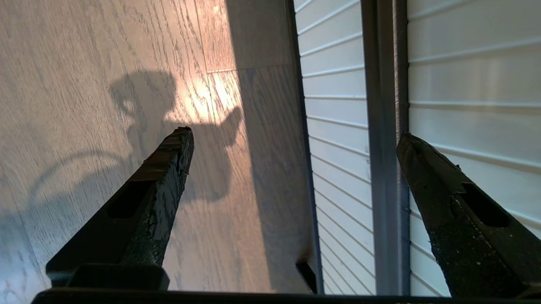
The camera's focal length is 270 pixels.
Question: Find the real distance, not the image one, between pixel (110, 31) and pixel (435, 157).
[A] 14.4 cm
[B] 62.3 cm
[C] 38.2 cm
[D] 23.4 cm
Answer: [C]

Question: what is distance of pixel (110, 31) to the camera
[A] 56.6 cm
[B] 161.3 cm
[C] 95.6 cm
[D] 33.6 cm
Answer: [D]

Question: Is pixel (281, 16) less than 30 cm away from where the picture was taken?
[A] Yes
[B] No
Answer: [B]

Question: Is pixel (39, 137) in excess of 20 cm from the lens?
[A] No
[B] Yes
Answer: [B]

Question: the depth at pixel (435, 157)?
[A] 6.1 cm
[B] 10.3 cm
Answer: [B]

Question: Which has more distance from the camera: pixel (345, 257) or pixel (470, 98)?
[A] pixel (345, 257)
[B] pixel (470, 98)
Answer: [A]

Question: I'd like the distance from the camera to pixel (279, 185).
[A] 86.2 cm
[B] 43.7 cm
Answer: [B]

